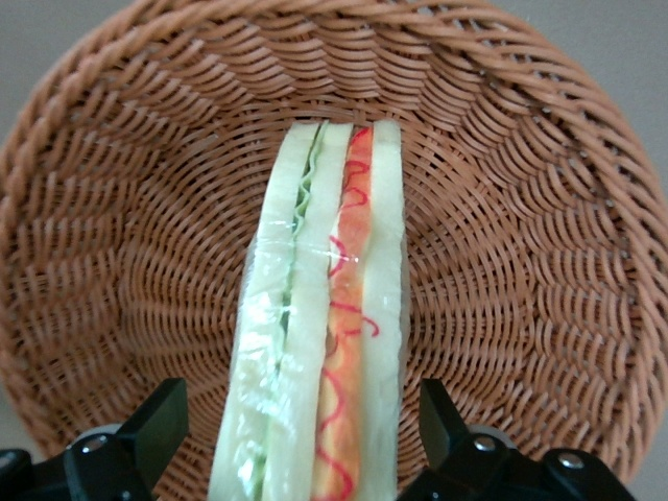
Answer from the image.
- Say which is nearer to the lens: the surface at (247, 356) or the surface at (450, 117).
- the surface at (247, 356)
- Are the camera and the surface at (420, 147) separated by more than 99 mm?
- yes
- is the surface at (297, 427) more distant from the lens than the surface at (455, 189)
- no
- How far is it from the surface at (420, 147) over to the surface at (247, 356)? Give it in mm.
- about 119 mm
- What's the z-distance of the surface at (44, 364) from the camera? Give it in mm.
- about 197 mm
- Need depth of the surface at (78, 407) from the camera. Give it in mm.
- about 208 mm
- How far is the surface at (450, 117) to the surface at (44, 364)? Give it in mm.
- about 222 mm
